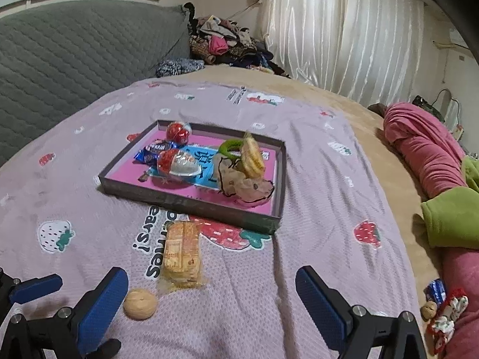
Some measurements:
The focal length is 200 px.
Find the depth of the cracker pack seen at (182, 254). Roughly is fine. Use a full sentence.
The cracker pack seen at (182, 254) lies at roughly 22 cm from the camera.

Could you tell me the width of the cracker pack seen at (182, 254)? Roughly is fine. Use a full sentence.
The cracker pack seen at (182, 254) is approximately 4 cm in width.

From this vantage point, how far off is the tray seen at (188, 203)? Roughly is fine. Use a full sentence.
The tray seen at (188, 203) sits 29 cm from the camera.

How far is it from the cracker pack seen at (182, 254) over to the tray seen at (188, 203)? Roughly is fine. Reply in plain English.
Straight-line distance, the cracker pack seen at (182, 254) to the tray seen at (188, 203): 9 cm.

